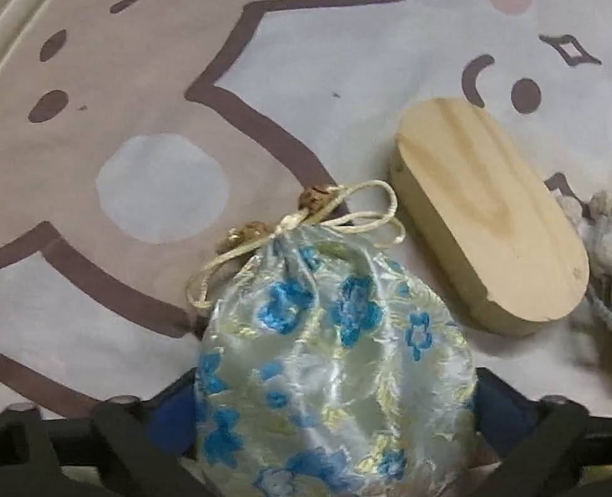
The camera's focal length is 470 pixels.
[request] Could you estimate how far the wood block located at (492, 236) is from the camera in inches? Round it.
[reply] 6 inches
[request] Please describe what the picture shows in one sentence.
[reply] A shiny, pale drawstring pouch with blue floral embroidery is positioned between the jaws of a gripper, with a rounded wooden block beside it on a fabric printed with cartoon designs.
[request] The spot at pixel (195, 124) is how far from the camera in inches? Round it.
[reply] 8 inches
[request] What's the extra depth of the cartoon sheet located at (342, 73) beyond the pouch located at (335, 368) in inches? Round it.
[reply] 4 inches
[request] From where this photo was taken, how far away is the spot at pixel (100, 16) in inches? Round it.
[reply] 9 inches
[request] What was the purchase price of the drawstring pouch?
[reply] The photo cannot reveal its price.
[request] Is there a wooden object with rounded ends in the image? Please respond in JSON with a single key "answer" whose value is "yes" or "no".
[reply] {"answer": "yes"}
